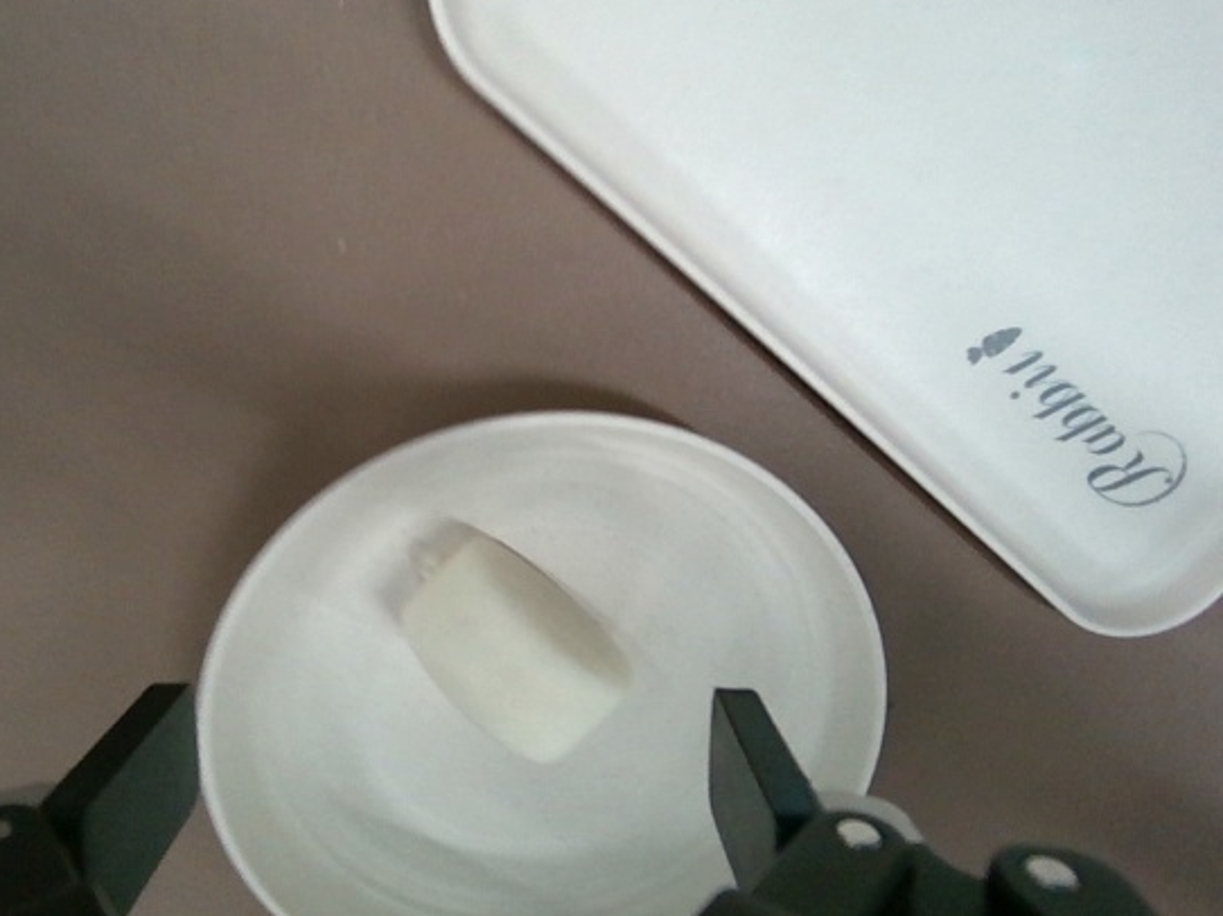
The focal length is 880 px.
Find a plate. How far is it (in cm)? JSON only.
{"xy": [373, 815], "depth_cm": 27.5}
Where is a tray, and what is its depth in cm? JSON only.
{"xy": [899, 100], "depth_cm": 23.1}
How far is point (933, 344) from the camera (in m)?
0.250
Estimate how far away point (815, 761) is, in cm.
27.6
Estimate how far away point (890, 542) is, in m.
0.268
